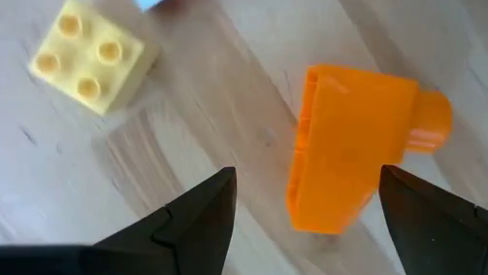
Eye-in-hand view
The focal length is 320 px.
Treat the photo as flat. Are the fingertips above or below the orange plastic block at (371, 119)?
below
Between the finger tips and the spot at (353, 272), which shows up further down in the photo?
the spot at (353, 272)
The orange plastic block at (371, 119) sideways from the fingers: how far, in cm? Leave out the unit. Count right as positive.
2.1
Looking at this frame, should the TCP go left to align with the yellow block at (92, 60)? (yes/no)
yes
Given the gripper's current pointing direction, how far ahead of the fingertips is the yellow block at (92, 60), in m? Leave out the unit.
0.018
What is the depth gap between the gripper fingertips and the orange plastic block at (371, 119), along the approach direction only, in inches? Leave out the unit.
0.3
